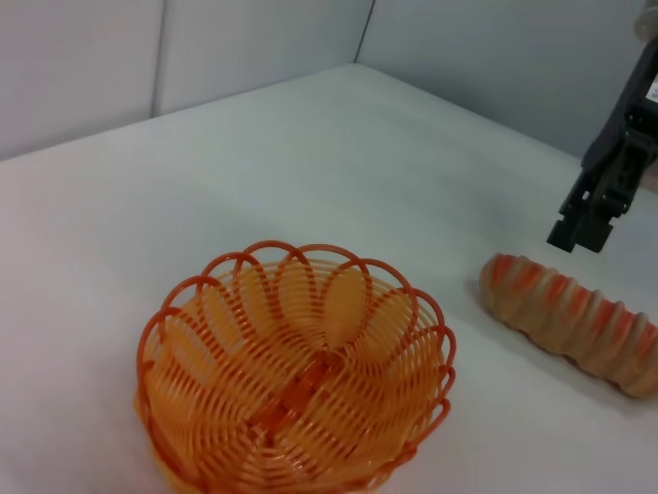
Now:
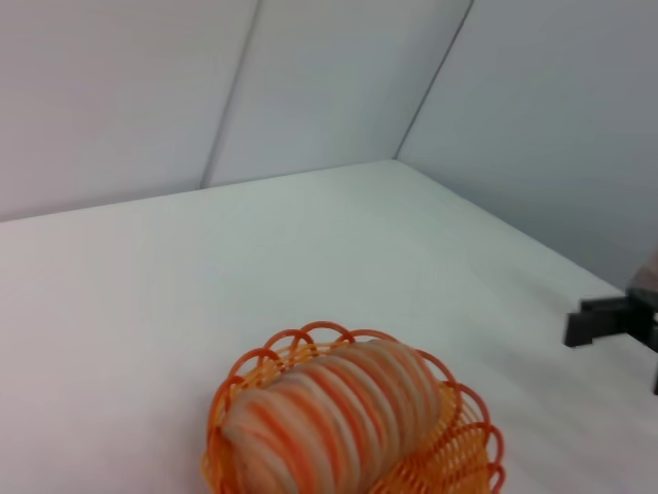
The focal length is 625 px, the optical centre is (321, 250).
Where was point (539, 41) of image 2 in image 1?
out of view
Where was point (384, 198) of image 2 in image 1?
[345, 103]
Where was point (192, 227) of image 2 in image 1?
[144, 157]
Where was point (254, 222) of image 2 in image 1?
[209, 144]
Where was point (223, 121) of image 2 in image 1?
[160, 43]
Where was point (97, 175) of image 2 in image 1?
[36, 115]
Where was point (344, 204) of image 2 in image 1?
[304, 114]
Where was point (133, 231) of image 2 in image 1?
[82, 168]
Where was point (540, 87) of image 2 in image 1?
out of view
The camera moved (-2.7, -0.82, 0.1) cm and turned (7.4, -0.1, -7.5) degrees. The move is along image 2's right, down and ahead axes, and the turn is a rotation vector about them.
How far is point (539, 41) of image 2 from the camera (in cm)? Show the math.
Same point in image 1: out of view, so can't triangulate
Depth by eye ≈ 76.4 cm
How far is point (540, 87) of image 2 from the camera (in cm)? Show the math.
Same point in image 1: out of view, so can't triangulate
Depth by eye ≈ 77.8 cm
